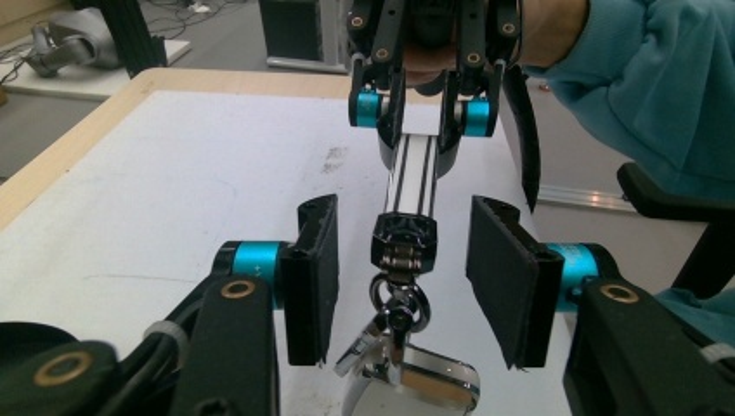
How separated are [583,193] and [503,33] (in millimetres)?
1523

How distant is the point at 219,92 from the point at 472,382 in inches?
22.10

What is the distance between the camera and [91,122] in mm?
528

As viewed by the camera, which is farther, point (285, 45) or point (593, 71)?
point (285, 45)

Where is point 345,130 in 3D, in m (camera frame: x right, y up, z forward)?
(-0.028, 0.099, 0.484)

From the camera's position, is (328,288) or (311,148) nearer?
(328,288)

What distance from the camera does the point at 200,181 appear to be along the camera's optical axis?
0.410 meters

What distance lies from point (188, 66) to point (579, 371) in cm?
244.8

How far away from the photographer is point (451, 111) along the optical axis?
0.155m

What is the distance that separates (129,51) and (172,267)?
119.4 cm

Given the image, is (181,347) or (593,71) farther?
(593,71)

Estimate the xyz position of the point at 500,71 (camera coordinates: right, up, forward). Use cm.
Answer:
(5.8, 5.9, 16.3)

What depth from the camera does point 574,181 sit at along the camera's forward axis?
4.982 feet

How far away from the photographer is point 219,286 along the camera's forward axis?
0.068 meters

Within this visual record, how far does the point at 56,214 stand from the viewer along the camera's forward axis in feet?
1.217

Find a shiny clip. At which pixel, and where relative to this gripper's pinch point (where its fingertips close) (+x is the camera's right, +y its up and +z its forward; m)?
(408, 368), offset (0.001, -0.034, -0.018)

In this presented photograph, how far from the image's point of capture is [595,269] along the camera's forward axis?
0.254ft

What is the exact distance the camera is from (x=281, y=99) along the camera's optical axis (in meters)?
0.540
